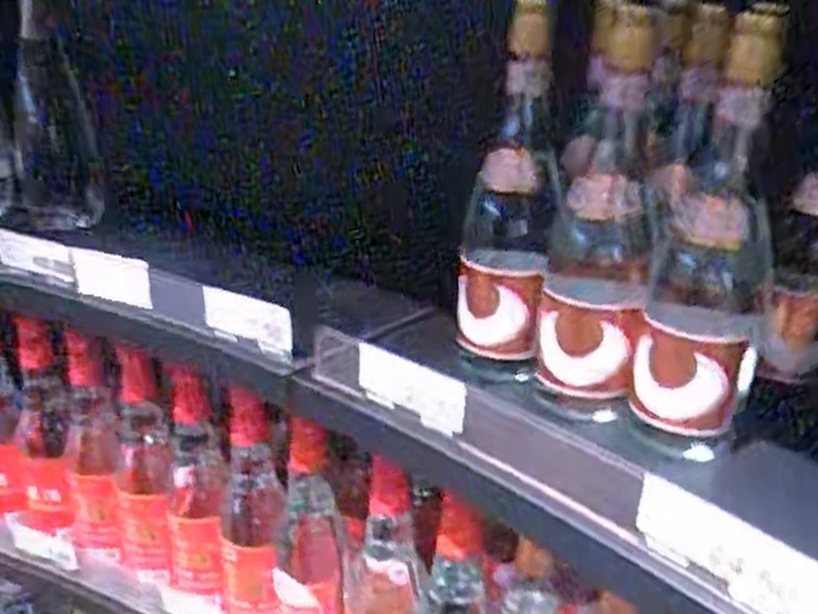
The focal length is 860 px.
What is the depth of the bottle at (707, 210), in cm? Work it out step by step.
Opposite edges: (764, 9), (678, 451)
Actual span ≈ 26.8 cm
Span in the image = √((764 − 678)² + (451 − 9)²) = 450 px
Depth = focal length × actual span / span in the image = 860 × 26.8 / 450 = 51.2 cm
